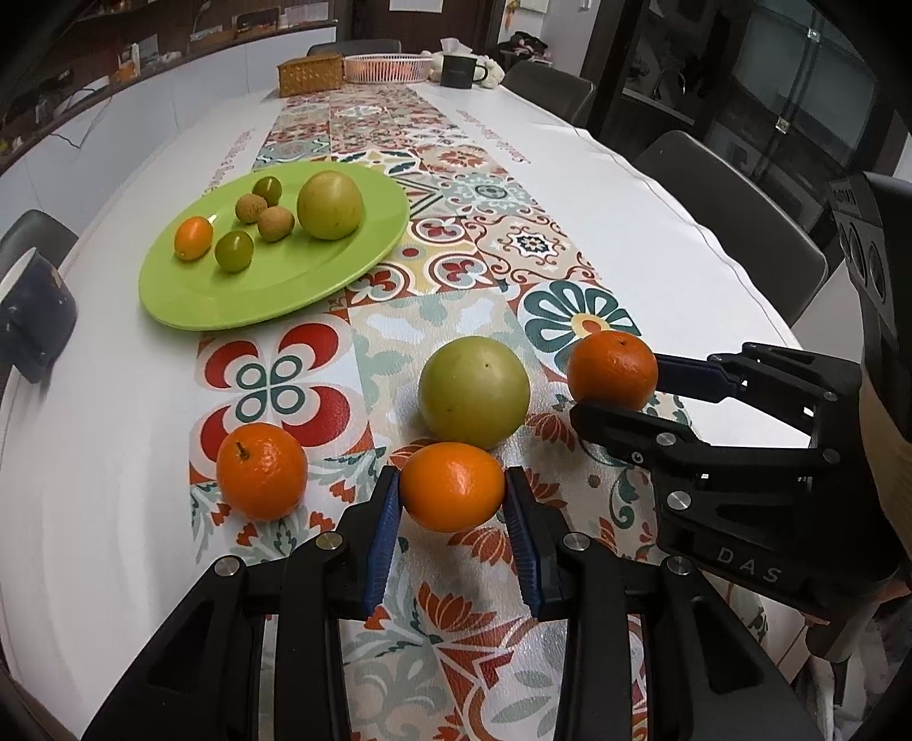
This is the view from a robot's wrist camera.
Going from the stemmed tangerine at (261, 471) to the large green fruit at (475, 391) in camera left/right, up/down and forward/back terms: 79 mm to the right, 29 mm up and 21 mm forward.
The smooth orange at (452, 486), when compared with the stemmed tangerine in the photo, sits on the right.
